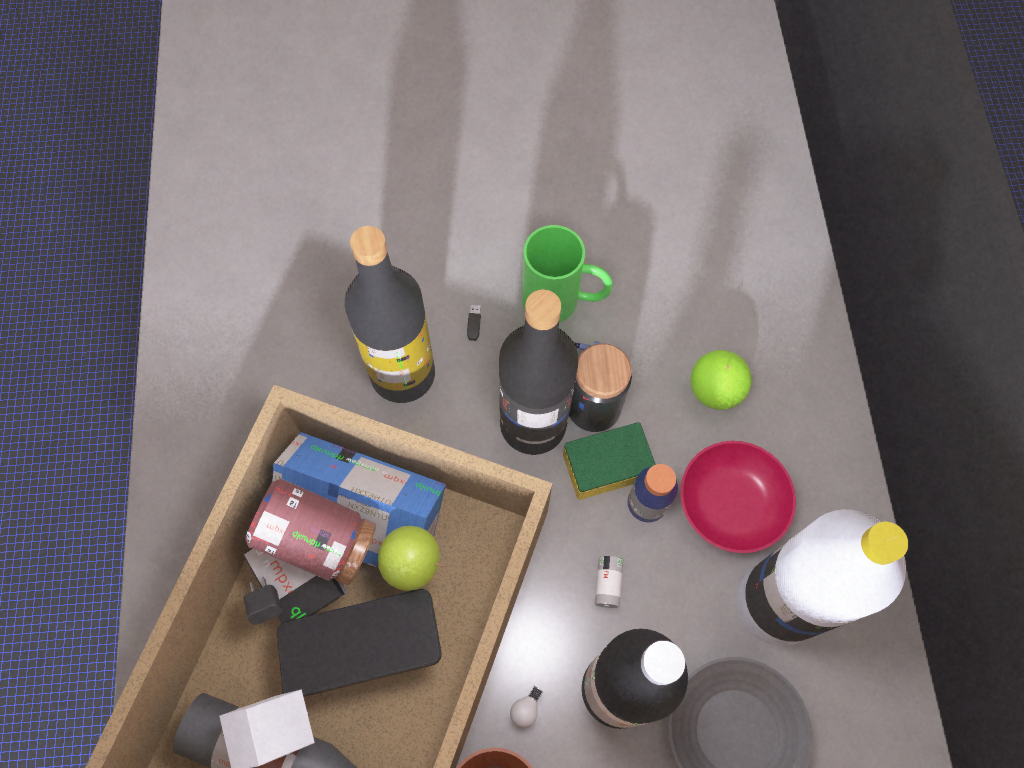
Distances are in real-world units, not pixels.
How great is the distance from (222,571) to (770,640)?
1.848ft

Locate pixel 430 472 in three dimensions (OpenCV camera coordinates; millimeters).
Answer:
(-86, 94, 1007)

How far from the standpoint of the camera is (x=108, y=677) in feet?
5.35

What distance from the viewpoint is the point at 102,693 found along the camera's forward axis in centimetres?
162.0

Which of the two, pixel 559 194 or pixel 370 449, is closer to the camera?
pixel 370 449

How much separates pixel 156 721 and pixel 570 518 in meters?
0.46

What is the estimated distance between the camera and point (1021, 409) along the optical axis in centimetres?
95.6

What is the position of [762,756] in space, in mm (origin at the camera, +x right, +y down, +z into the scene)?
(250, 372, 948)

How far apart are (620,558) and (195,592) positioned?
0.43 metres

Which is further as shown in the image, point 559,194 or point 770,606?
point 559,194

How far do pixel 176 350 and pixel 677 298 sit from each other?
0.59 metres

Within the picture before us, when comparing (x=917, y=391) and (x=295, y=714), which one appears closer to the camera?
(x=295, y=714)

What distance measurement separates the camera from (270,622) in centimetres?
99.3

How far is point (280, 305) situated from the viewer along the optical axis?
1.13 m

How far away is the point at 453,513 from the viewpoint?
103.7 cm

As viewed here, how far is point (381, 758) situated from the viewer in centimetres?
94.6

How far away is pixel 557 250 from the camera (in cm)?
108.9
